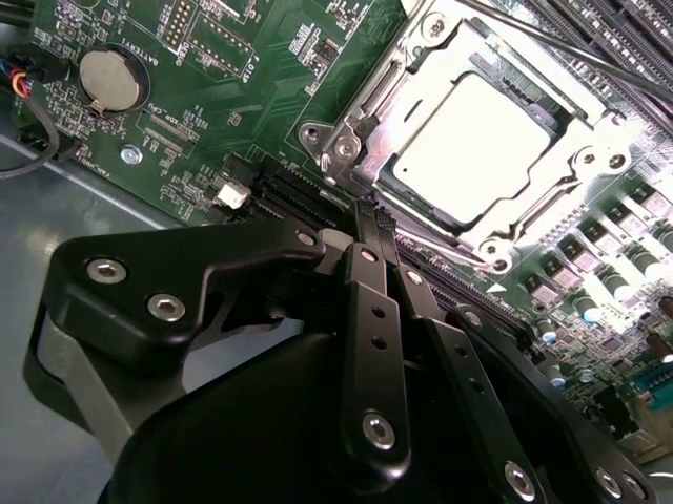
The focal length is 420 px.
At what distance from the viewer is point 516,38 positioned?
127 mm

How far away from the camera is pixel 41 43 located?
0.457 ft

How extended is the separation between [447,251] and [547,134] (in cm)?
5.7

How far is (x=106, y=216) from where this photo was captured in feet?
0.513

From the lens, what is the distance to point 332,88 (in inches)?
5.55

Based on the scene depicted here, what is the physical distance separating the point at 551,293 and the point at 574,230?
0.028 m

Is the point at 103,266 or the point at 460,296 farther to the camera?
the point at 460,296

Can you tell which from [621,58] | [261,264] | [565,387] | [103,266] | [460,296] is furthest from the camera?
[565,387]

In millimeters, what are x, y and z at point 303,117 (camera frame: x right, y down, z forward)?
(-11, -47, 147)

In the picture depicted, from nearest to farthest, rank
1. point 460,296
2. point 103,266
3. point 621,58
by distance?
point 103,266, point 621,58, point 460,296

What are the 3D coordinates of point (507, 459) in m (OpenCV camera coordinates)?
(0.028, 0.035, 0.068)

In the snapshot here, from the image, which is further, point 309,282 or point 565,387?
point 565,387

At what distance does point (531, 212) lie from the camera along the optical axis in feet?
0.515

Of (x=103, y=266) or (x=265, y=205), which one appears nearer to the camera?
(x=103, y=266)

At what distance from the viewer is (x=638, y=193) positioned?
0.152 m

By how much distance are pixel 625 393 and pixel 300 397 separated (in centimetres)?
21.1

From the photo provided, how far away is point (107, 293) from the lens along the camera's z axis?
0.068 metres

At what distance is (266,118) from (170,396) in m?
0.107

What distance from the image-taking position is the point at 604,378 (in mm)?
207

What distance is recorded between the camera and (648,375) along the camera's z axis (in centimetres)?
20.0

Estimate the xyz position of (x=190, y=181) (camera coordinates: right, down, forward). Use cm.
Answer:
(-5.7, -2.7, 16.3)

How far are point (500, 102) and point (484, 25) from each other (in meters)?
0.023

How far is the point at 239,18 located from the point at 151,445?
0.126 meters
